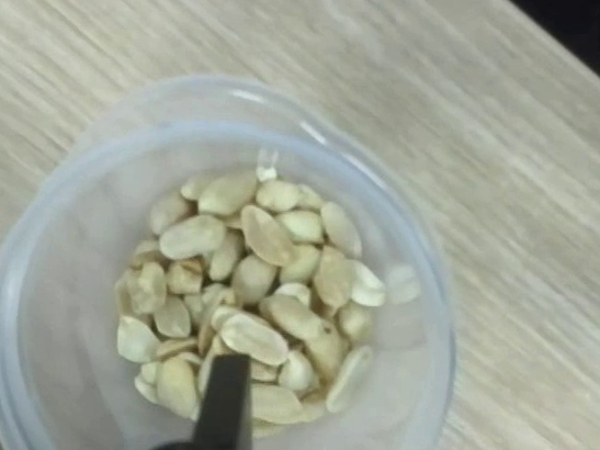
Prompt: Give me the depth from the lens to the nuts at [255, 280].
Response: 196 millimeters

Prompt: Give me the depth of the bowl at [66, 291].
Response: 185 millimeters

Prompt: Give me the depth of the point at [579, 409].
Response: 220 millimeters

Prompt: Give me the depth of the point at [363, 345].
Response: 200 millimeters

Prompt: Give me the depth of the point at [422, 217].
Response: 213 millimeters

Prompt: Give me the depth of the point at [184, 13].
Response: 210 millimeters

